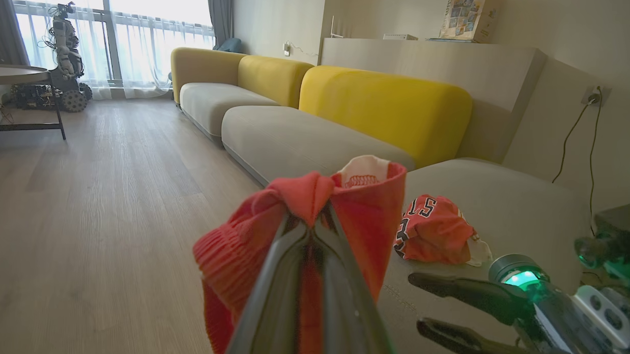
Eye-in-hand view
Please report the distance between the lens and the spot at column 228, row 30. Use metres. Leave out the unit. 3.401
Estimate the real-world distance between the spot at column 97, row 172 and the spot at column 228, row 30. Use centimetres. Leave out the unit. 290.0
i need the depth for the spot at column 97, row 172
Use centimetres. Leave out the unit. 133.1
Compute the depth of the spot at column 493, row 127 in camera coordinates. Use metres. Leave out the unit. 1.185
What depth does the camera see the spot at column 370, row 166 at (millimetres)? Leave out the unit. 119
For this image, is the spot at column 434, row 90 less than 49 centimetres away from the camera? No.
